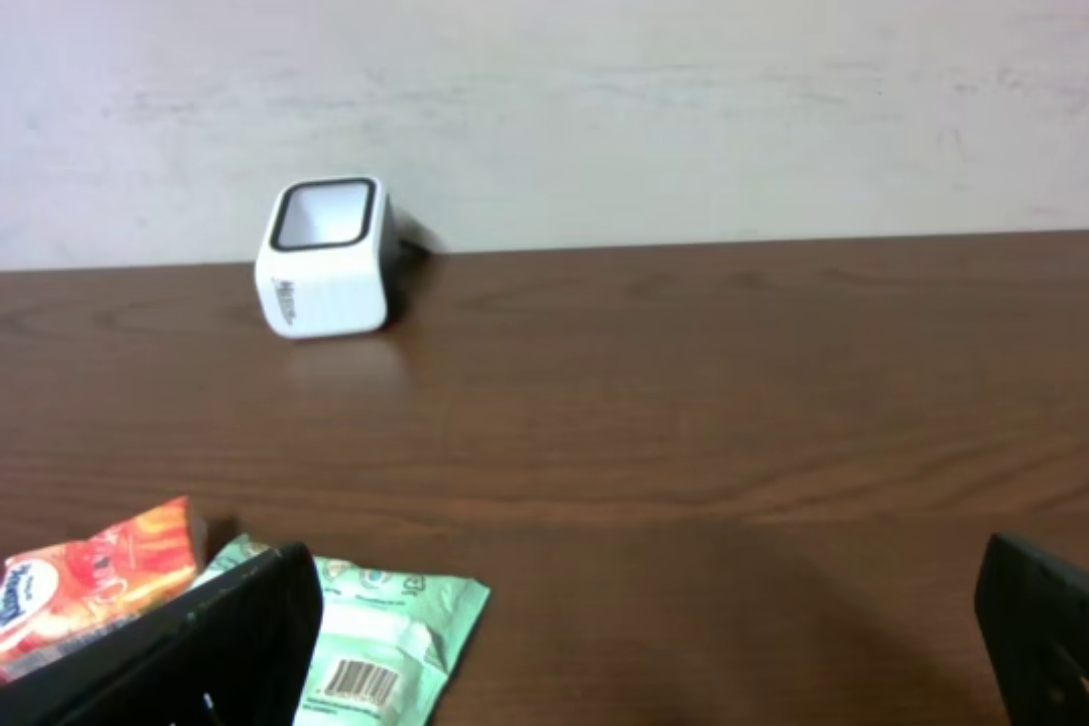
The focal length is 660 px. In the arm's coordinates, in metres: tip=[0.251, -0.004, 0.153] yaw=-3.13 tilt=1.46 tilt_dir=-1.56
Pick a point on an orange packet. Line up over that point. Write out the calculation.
Orange packet: pixel (83, 583)
Going straight down, the gripper lands: below the picture
Gap right in the picture ~ -0.239 m
Gap up in the picture ~ 0.118 m
Picture right, in the arm's axes = (cos(yaw), sin(yaw)) = (cos(-3.13), sin(-3.13)) = (-1.000, -0.012)
Picture up, in the arm's axes = (-sin(yaw), cos(yaw)) = (0.012, -1.000)
Move = gap right * picture right + gap up * picture up = -0.239 * (-1.000, -0.012) + 0.118 * (0.012, -1.000) = (0.240, -0.115) m
Target = tip + move = (0.251, -0.004) + (0.240, -0.115) = (0.491, -0.119) m
Distance to move = sqrt(0.240**2 + (-0.115)**2) = 0.266 m
Lined up before moving (within 0.02 m)? 0.266 >= 0.02, so no
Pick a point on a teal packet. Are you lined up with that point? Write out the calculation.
Teal packet: pixel (400, 616)
Going straight down, the gripper lands: below the picture
Gap right in the picture ~ -0.102 m
Gap up in the picture ~ 0.102 m
Picture right, in the arm's axes = (cos(yaw), sin(yaw)) = (cos(-3.13), sin(-3.13)) = (-1.000, -0.012)
Picture up, in the arm's axes = (-sin(yaw), cos(yaw)) = (0.012, -1.000)
Move = gap right * picture right + gap up * picture up = -0.102 * (-1.000, -0.012) + 0.102 * (0.012, -1.000) = (0.103, -0.101) m
Target = tip + move = (0.251, -0.004) + (0.103, -0.101) = (0.354, -0.105) m
Distance to move = sqrt(0.103**2 + (-0.101)**2) = 0.144 m
Lined up (within 0.02 m)? 0.144 >= 0.02, so no
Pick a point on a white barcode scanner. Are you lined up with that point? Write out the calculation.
White barcode scanner: pixel (329, 259)
Going straight down, the gripper lands: below the picture
Gap right in the picture ~ -0.229 m
Gap up in the picture ~ 0.373 m
Picture right, in the arm's axes = (cos(yaw), sin(yaw)) = (cos(-3.13), sin(-3.13)) = (-1.000, -0.012)
Picture up, in the arm's axes = (-sin(yaw), cos(yaw)) = (0.012, -1.000)
Move = gap right * picture right + gap up * picture up = -0.229 * (-1.000, -0.012) + 0.373 * (0.012, -1.000) = (0.233, -0.370) m
Target = tip + move = (0.251, -0.004) + (0.233, -0.370) = (0.484, -0.374) m
Distance to move = sqrt(0.233**2 + (-0.370)**2) = 0.437 m
Lined up (within 0.02 m)? 0.437 >= 0.02, so no
